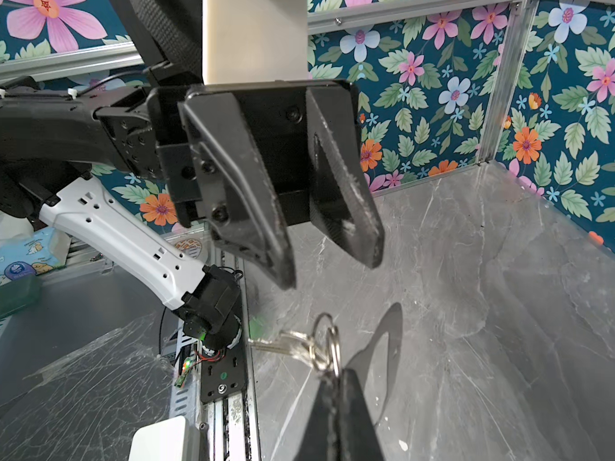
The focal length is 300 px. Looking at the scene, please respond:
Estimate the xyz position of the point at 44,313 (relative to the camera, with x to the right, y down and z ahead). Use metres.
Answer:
(-0.522, 0.154, 0.677)

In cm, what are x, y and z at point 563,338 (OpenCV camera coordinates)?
(41.7, 16.5, 46.1)

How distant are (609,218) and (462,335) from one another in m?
0.403

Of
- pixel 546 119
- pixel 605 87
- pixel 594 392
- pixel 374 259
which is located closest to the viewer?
pixel 374 259

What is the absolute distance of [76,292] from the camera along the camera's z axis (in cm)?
70.4

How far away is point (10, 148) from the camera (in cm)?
28.7

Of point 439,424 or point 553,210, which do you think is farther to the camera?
point 553,210

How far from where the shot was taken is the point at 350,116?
12.5cm

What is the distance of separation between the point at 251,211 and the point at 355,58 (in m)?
0.640

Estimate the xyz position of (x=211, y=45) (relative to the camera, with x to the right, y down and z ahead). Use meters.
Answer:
(-0.040, -0.075, 0.131)

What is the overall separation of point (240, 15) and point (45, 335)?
741 millimetres

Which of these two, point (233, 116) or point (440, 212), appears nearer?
point (233, 116)

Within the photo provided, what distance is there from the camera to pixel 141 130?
0.226 m

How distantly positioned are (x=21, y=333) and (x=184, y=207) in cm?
72.1

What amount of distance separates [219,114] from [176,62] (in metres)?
0.094

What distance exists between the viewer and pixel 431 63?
0.663 m

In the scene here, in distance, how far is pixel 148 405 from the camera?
0.513m

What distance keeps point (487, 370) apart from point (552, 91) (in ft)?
1.896

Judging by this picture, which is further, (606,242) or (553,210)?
(553,210)

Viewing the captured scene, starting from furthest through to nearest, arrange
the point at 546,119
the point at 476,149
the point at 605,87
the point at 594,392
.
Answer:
1. the point at 476,149
2. the point at 546,119
3. the point at 605,87
4. the point at 594,392

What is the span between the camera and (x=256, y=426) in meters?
0.467

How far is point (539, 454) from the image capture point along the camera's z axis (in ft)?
1.236

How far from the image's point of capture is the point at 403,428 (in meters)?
0.427
